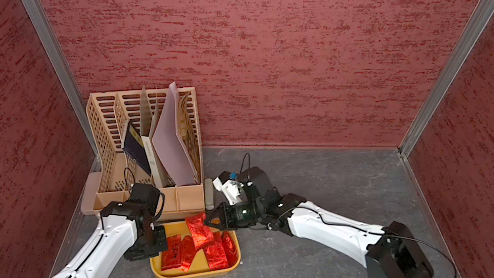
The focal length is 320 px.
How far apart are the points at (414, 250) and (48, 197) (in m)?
0.957
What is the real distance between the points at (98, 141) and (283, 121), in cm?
64.2
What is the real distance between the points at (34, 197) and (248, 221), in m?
0.603
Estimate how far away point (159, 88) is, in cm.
106.1
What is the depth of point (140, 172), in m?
1.104
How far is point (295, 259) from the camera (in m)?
0.946
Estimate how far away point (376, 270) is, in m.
0.492
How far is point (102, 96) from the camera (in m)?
1.003
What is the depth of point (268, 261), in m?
0.945
